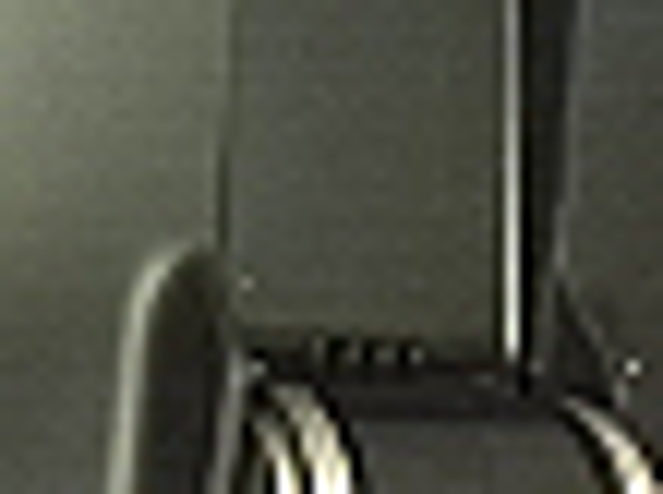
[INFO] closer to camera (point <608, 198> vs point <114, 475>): point <114, 475>
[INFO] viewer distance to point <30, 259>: 46.7 cm
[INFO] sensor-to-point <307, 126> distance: 56.7 cm
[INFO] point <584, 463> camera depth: 50.7 cm
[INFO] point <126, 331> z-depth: 48.9 cm
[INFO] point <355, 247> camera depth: 57.5 cm
